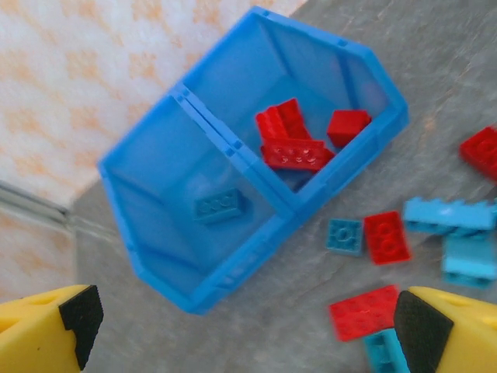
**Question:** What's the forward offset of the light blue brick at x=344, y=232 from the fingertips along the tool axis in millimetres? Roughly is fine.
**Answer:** 190

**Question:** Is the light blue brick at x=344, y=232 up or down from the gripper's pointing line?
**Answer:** down

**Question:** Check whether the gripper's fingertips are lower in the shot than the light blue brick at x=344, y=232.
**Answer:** Yes

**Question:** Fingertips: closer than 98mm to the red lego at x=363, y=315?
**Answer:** No

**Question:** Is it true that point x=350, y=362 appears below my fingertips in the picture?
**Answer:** Yes

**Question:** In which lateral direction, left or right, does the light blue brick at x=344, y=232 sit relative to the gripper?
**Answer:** right

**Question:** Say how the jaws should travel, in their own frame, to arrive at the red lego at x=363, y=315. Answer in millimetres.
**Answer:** right: 101 / down: 145 / forward: 124

